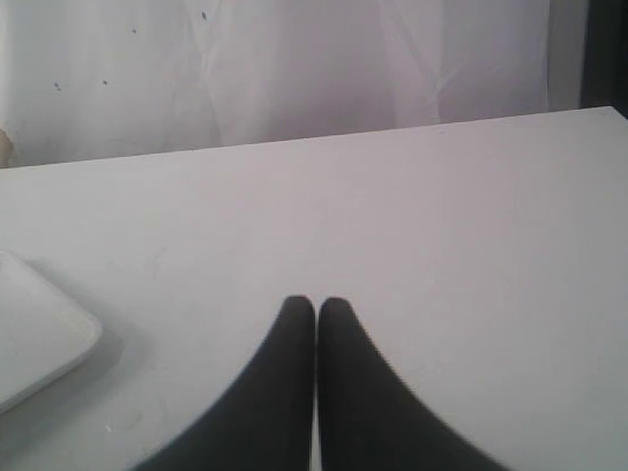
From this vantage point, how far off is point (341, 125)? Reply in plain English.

The camera is separated from point (341, 125) by 73.7 centimeters.

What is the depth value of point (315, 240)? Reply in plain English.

The camera sees point (315, 240) at a depth of 52.0 centimeters.

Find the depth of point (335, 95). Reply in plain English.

The distance from the camera to point (335, 95) is 71.5 centimeters.

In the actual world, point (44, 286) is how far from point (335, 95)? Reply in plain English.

Straight-line distance, point (44, 286) to point (335, 95): 40.6 centimeters.

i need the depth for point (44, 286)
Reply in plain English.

Relative to the camera, point (44, 286) sits at a depth of 49.6 centimeters.

